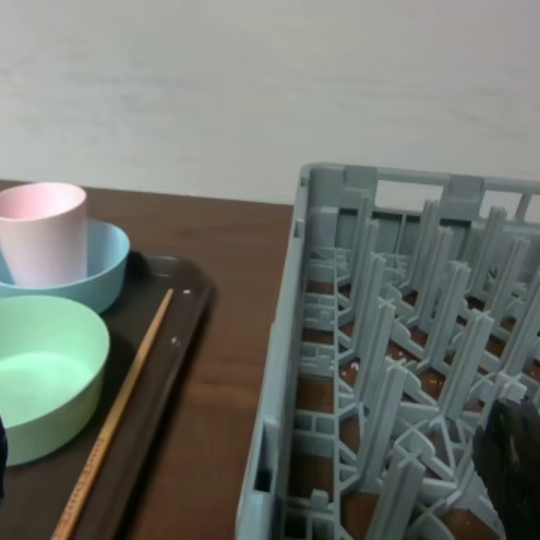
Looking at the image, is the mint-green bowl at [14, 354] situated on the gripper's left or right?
Left.
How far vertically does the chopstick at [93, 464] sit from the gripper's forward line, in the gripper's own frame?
Down 0.143 meters.
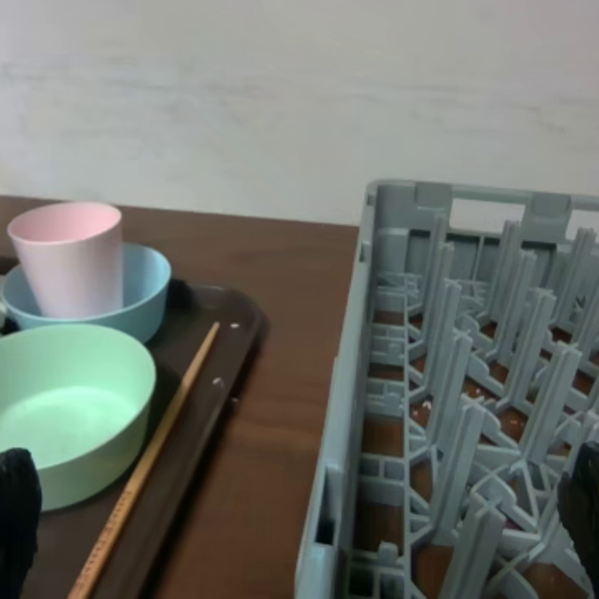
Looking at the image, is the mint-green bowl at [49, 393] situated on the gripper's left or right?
Left.
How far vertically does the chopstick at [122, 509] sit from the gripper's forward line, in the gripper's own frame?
Down 0.141 meters.
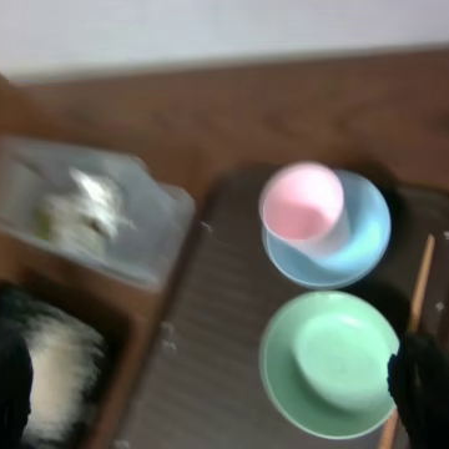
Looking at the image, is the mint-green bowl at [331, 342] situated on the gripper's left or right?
Right.
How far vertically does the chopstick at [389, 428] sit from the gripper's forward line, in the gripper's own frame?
Down 0.231 meters.
